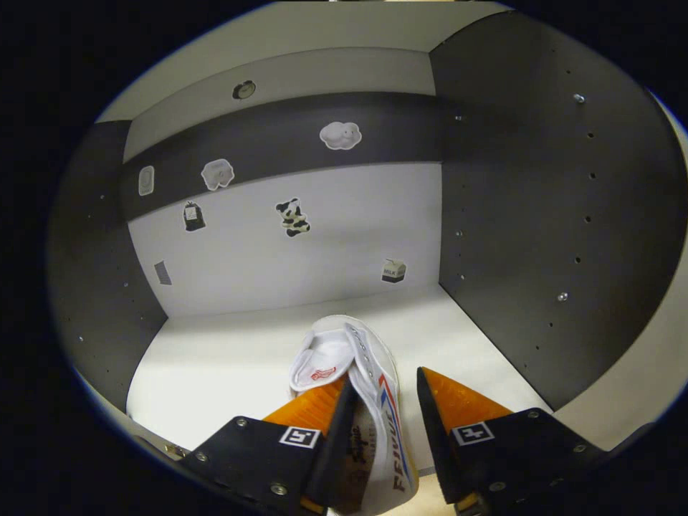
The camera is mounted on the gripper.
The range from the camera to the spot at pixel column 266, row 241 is 30 cm.
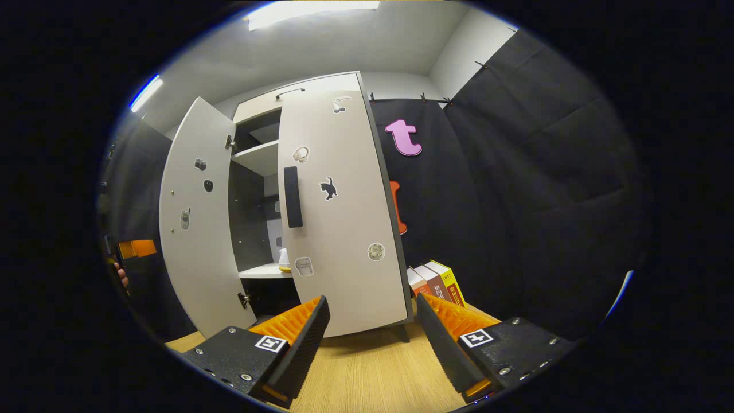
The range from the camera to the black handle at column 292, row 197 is 36 cm.
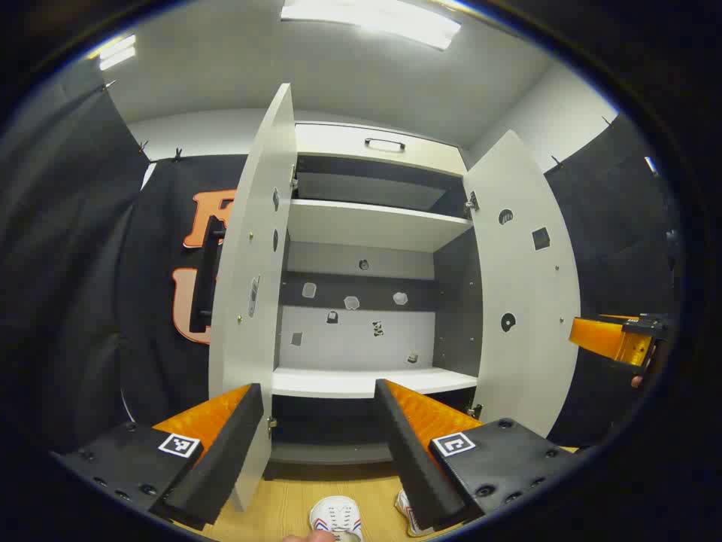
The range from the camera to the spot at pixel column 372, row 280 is 64 cm.
